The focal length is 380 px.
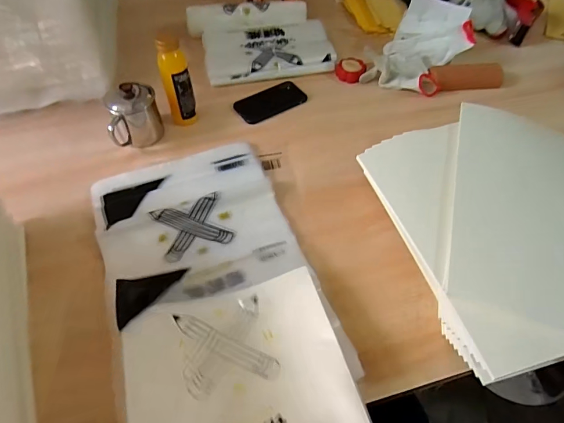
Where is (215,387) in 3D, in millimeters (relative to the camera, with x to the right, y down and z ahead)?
(-76, 200, 433)

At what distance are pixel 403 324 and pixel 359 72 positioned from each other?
55.3 centimetres

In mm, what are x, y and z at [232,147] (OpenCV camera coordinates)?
(-94, -122, 727)

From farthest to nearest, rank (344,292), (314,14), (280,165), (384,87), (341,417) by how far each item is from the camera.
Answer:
1. (314,14)
2. (384,87)
3. (280,165)
4. (344,292)
5. (341,417)

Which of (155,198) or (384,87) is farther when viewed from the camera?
(384,87)

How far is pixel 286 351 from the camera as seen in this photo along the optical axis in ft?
1.536

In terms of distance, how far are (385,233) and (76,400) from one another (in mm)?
486

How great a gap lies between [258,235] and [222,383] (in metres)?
0.237

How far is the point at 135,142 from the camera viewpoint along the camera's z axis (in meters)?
0.723

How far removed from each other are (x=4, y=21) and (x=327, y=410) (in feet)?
2.625

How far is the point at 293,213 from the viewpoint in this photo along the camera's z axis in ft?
2.081

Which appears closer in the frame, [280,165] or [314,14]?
[280,165]

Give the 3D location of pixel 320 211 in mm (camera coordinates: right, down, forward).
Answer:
(65, 0, 634)

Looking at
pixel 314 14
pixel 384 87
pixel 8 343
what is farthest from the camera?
pixel 314 14

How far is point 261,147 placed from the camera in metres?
0.729

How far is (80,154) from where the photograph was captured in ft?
2.498

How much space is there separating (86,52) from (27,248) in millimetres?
392

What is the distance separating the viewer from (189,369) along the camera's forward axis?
441 millimetres

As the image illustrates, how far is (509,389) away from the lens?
4.406ft

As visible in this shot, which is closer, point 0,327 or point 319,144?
point 0,327

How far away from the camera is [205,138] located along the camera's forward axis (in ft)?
2.476

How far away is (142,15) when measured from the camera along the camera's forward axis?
3.430ft

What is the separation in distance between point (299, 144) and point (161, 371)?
46.5cm
